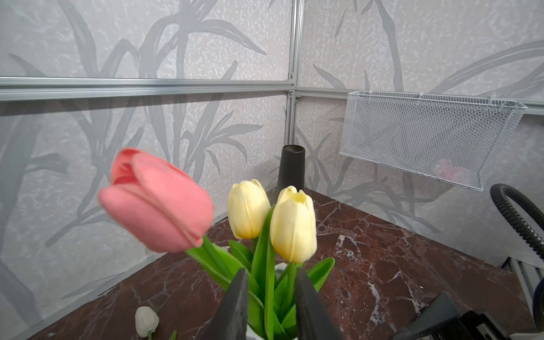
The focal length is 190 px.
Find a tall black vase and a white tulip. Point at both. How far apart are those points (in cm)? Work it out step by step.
Tall black vase: at (293, 152), depth ≈ 57.3 cm
White tulip: at (146, 316), depth ≈ 34.8 cm
Gap in the image plane ≈ 42.0 cm
Depth gap = 57.3 − 34.8 = 22.5 cm
Straight-line distance = √(gap in the image plane² + depth gap²) = √(42.0² + 22.5²) = 47.6 cm
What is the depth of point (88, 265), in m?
0.416
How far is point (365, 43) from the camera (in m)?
0.597
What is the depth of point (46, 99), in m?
0.312
